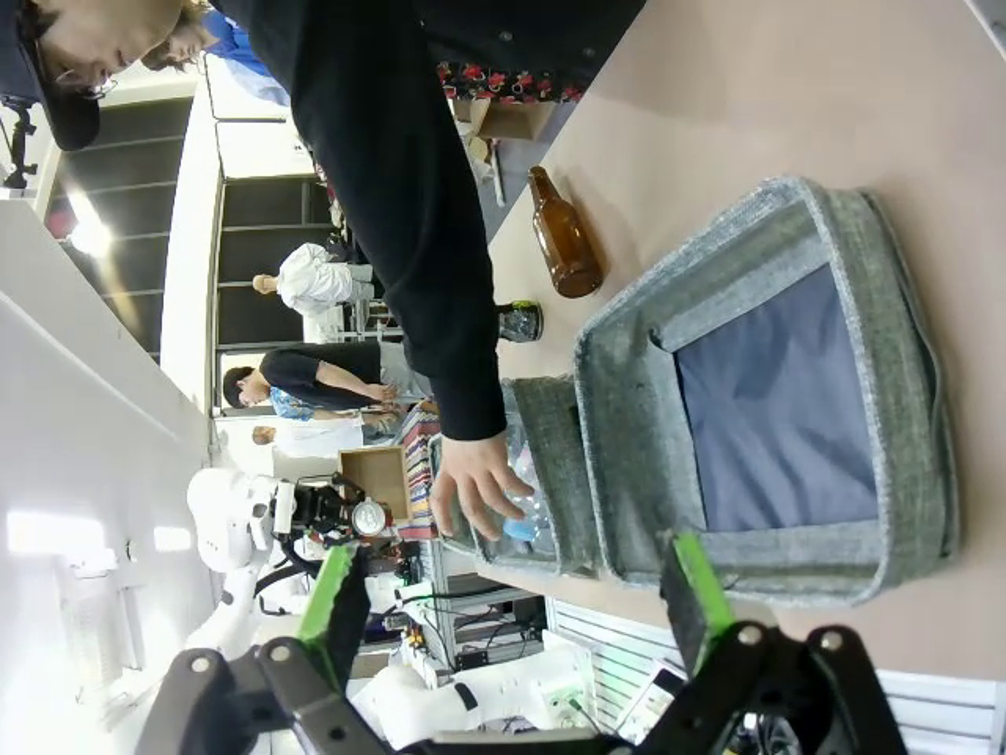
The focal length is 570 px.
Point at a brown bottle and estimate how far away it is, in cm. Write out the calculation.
Position in the image: (571, 258)
Edges: (537, 239), (580, 223)
Apparent size = sqrt((580 - 537)^2 + (239 - 223)^2) = 46 px
True size: about 5.2 cm
Depth = focal length * true size / apparent size = 570 * 5.2 / 46 = 64.4 cm
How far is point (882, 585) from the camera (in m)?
0.205
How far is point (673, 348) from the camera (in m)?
0.479
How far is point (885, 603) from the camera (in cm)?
28.1
